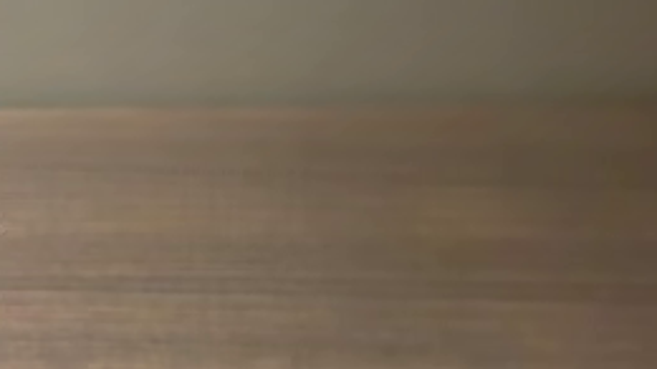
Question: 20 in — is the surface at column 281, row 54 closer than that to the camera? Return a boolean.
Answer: False

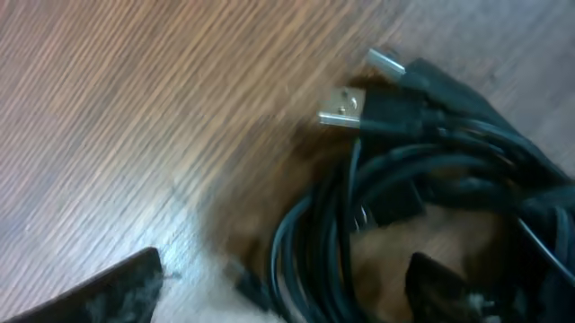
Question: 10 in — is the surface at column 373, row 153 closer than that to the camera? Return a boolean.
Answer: True

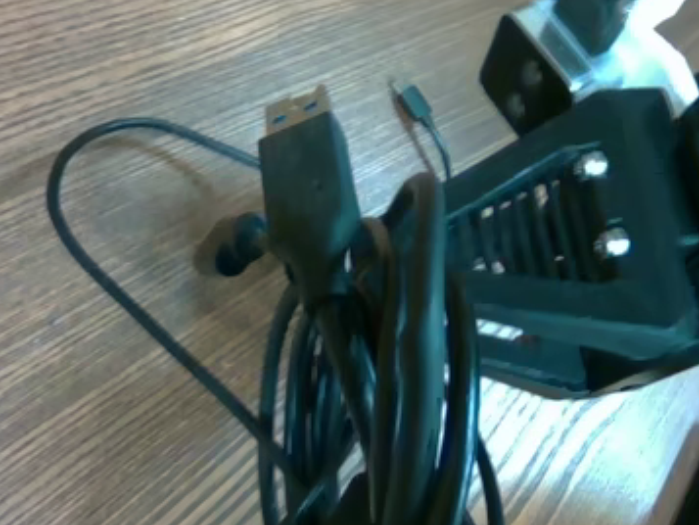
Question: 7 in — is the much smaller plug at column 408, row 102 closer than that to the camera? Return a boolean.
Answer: False

